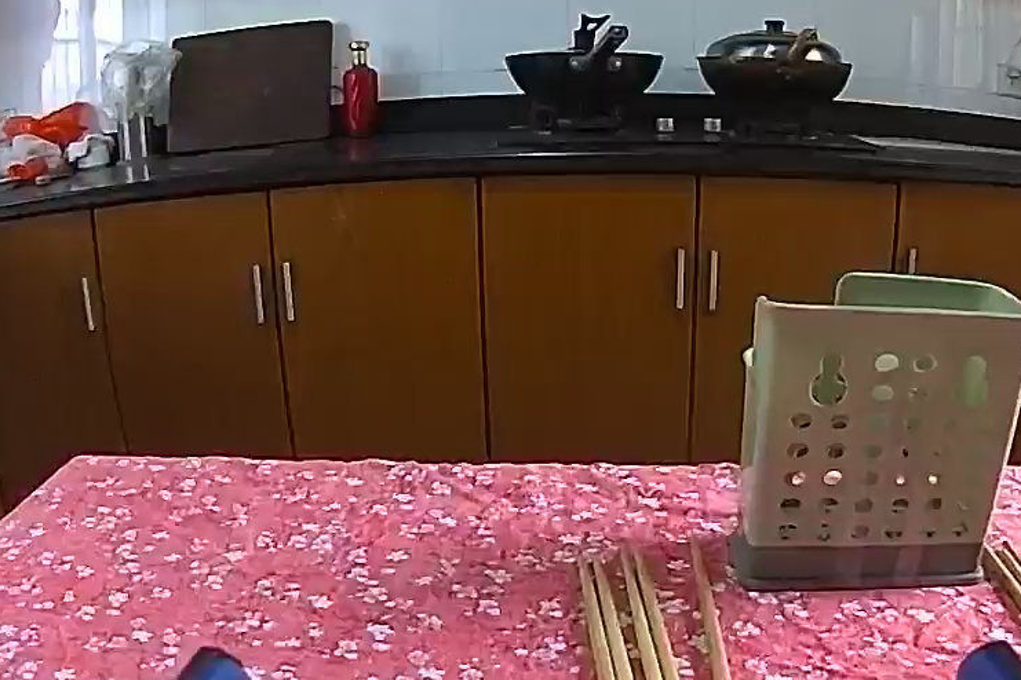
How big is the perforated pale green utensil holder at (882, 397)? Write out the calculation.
Real span ≈ 15.7 cm
Edges: (873, 585), (897, 276)
Span in pixels = √((897 - 873)² + (585 - 276)²) = 310 px
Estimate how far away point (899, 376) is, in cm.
36.5
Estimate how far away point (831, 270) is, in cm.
152.7
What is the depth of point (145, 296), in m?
1.448
